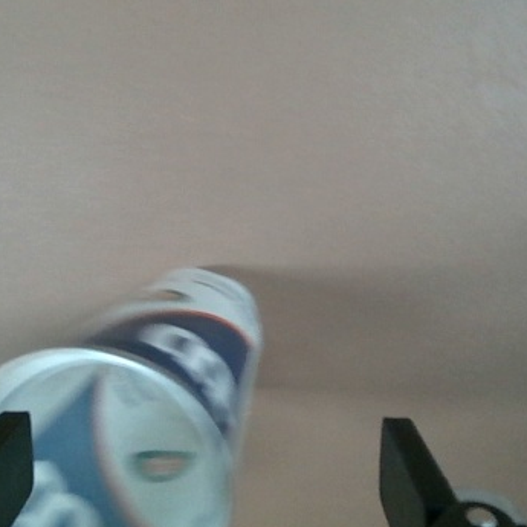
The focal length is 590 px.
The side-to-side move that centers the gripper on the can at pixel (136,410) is 2.4 cm to the left.
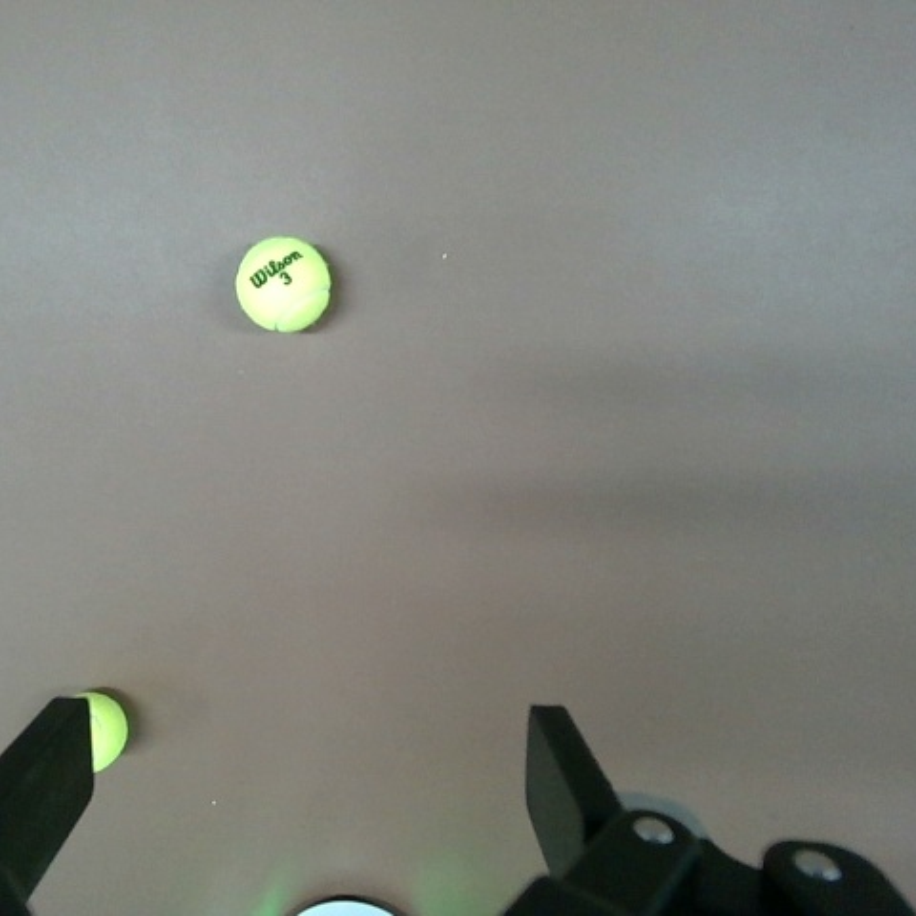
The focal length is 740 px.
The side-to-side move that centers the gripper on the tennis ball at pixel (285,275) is 4.1 cm to the left.
